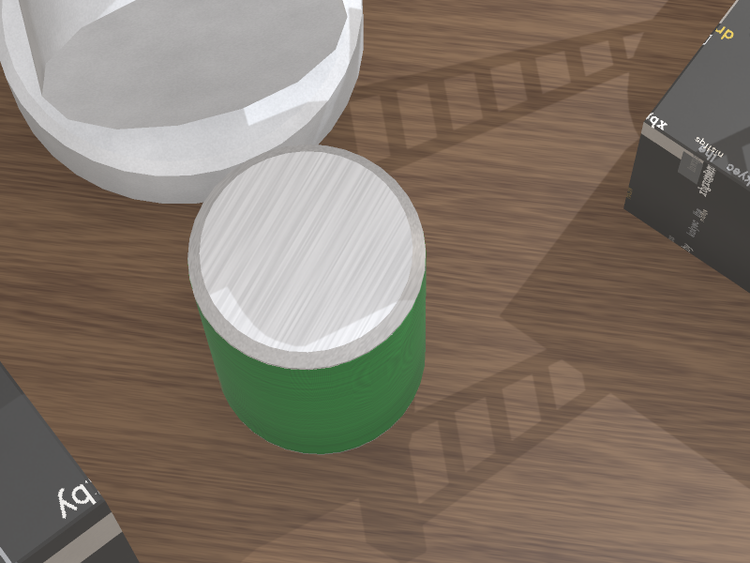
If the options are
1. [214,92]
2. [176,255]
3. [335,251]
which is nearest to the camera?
[335,251]

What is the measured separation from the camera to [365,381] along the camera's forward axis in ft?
2.366

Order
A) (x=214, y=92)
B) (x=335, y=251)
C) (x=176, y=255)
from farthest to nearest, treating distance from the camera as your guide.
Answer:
(x=176, y=255) > (x=214, y=92) > (x=335, y=251)

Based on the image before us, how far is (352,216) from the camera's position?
705mm

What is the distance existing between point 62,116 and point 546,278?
181 mm

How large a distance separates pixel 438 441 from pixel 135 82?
0.545ft

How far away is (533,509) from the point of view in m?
0.785

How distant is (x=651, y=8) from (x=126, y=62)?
0.222 metres

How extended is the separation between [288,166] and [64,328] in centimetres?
14.1

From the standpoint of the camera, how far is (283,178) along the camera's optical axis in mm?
709

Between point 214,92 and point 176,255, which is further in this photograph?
point 176,255

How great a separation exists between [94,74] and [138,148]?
0.235ft

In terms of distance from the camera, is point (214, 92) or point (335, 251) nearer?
point (335, 251)

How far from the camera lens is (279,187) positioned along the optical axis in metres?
0.708

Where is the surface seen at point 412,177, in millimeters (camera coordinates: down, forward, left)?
(-38, 827, -14)

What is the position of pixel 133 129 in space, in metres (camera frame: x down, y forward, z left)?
(-0.053, 0.797, 0.085)

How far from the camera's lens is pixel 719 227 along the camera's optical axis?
778mm

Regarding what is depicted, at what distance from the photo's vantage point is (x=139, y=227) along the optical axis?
2.699 ft

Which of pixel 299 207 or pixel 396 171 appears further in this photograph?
pixel 396 171

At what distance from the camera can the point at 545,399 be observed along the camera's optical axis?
0.798 metres

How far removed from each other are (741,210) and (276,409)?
16.8 cm

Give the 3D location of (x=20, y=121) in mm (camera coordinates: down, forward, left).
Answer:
(-59, 837, 131)

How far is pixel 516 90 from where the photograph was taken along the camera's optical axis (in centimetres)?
83.8
